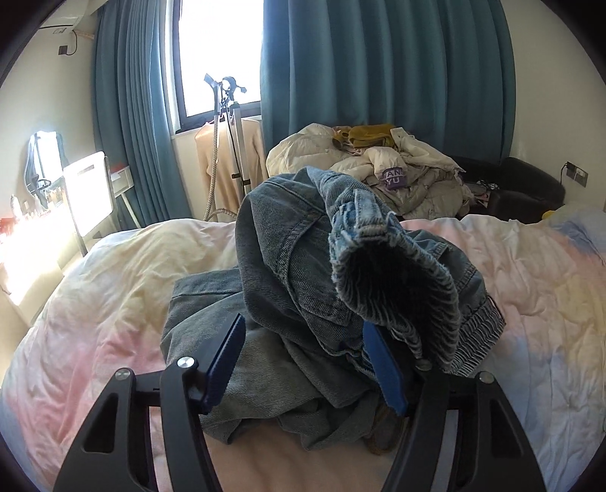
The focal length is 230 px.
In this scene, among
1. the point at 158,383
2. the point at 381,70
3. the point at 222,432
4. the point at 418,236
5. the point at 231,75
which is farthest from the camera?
the point at 231,75

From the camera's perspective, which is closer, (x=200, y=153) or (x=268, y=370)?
(x=268, y=370)

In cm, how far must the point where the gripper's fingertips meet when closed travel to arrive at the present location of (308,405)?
7.6

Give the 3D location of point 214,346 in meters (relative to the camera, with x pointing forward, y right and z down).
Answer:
(0.081, -0.034, 0.034)

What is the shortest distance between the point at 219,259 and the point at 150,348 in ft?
0.600

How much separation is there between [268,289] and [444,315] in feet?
0.391

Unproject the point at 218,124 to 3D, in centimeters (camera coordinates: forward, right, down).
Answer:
(96.7, -41.6, -67.2)

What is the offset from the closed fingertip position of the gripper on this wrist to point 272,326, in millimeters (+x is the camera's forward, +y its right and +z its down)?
(38, -22, 15)

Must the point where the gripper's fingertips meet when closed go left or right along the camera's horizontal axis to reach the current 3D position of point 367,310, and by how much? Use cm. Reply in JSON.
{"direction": "right", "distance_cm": 2.5}

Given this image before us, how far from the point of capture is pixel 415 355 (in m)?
0.074

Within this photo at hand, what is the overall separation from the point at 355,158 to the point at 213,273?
2.701 feet

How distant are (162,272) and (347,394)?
12.46 inches

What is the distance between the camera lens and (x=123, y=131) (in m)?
1.063

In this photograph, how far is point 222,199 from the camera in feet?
4.276

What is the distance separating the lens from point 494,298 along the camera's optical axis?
0.271 metres

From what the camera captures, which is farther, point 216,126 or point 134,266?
point 216,126

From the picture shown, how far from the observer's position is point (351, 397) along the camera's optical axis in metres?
0.151

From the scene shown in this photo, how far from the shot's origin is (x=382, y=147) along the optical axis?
80.7 cm

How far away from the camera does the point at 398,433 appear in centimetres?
15.8

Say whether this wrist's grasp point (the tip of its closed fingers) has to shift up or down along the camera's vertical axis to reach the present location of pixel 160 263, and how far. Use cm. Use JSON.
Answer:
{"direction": "up", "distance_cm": 2.8}

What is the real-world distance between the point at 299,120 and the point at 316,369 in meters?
1.270

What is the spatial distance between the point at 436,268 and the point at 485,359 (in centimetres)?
25.2

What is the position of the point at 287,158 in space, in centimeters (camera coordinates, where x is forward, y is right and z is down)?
(88.8, -6.1, -41.3)

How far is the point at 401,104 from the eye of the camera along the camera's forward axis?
3.353ft

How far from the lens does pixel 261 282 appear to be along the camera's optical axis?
6.63 inches

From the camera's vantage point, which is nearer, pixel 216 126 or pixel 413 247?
pixel 413 247

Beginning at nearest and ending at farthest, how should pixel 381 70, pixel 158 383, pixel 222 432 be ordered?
1. pixel 158 383
2. pixel 222 432
3. pixel 381 70
